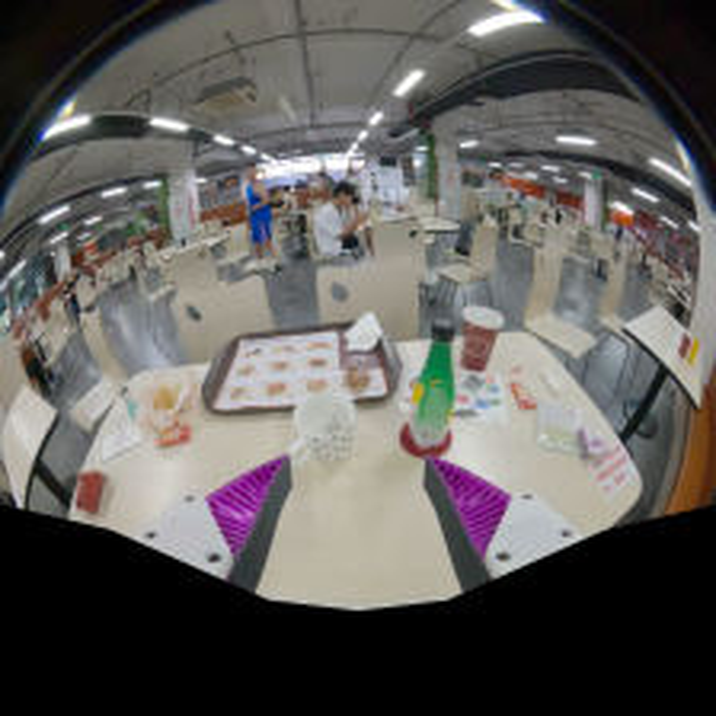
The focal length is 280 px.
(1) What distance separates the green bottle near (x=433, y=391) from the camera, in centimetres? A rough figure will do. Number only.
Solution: 34
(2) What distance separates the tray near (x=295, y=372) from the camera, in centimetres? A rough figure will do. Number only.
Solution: 59
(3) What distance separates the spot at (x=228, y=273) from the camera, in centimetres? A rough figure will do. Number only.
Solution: 370
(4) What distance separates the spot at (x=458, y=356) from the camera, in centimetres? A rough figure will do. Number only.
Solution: 63
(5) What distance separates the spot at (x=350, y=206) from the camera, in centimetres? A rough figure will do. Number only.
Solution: 230
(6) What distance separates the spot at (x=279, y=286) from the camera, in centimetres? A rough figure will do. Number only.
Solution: 329
